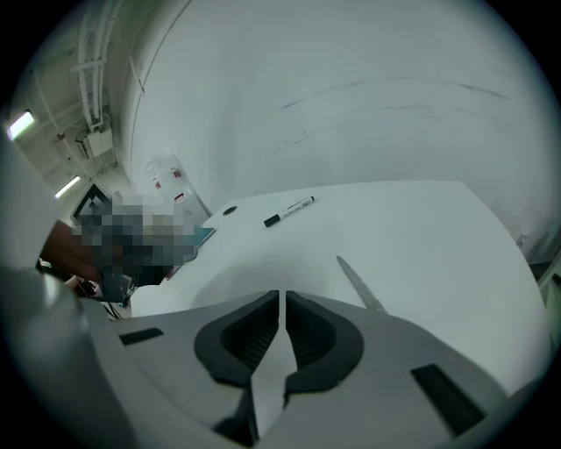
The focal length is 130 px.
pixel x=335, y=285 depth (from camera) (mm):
156
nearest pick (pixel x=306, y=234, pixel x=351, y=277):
pixel x=351, y=277
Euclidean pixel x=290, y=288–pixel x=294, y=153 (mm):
573
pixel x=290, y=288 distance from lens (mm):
175
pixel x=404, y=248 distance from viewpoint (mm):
152
